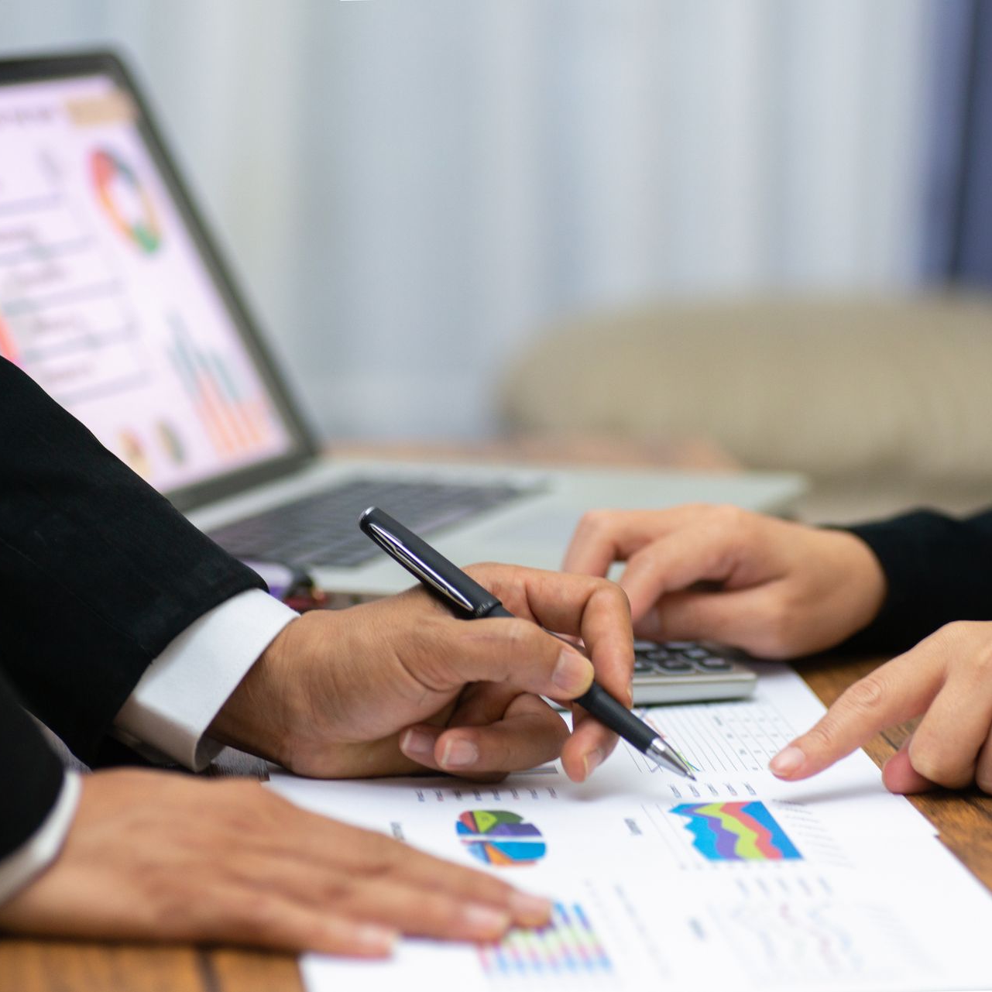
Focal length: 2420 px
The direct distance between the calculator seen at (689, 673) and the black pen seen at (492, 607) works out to 13.2 cm.
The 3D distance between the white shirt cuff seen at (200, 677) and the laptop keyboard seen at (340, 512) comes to 36.5 cm.
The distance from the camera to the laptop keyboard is 117.1 cm.
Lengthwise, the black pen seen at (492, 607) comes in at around 14.2 cm.
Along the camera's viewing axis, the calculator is 91.5 cm out.
